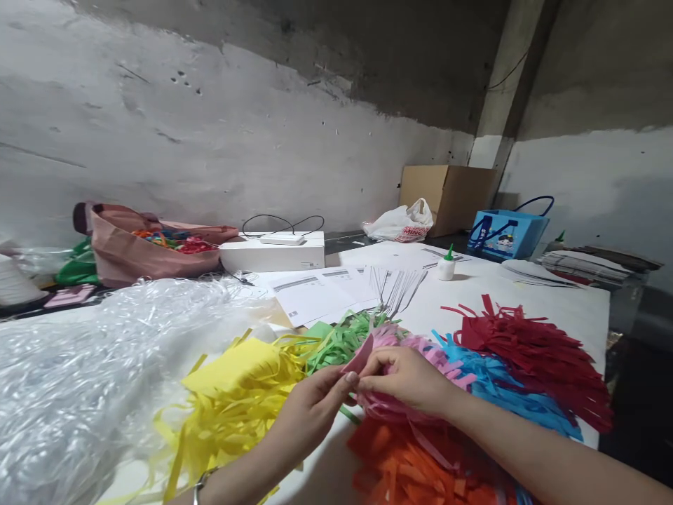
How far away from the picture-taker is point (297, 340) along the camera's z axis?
454mm

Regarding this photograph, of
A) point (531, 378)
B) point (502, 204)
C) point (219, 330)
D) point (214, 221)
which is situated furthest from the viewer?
point (502, 204)

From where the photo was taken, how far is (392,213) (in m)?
1.138

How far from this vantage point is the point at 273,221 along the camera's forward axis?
3.518 ft

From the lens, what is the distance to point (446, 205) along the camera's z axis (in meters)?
1.168

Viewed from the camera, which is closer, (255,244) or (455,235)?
(255,244)

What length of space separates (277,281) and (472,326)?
0.592 metres

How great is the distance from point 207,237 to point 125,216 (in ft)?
0.709

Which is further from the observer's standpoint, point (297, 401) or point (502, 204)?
point (502, 204)

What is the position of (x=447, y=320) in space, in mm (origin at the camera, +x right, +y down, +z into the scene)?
(275, 224, 518)

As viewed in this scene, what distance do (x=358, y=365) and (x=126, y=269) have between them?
754mm

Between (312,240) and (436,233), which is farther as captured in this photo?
(436,233)

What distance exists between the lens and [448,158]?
4.728 ft

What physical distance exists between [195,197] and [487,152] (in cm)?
178.1

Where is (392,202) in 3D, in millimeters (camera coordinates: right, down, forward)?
(352, -411, 1343)

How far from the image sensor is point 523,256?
92.5 cm

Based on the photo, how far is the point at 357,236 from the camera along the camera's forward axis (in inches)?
49.64

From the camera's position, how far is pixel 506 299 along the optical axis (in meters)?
0.604

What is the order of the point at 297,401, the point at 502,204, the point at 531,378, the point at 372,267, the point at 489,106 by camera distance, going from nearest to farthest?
1. the point at 297,401
2. the point at 531,378
3. the point at 372,267
4. the point at 489,106
5. the point at 502,204

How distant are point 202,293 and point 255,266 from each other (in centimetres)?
22.1

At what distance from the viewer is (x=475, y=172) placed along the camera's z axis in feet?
3.768

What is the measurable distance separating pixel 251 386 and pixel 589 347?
68.0cm

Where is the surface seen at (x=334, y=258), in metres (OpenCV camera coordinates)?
(-0.001, 0.033, 0.945)
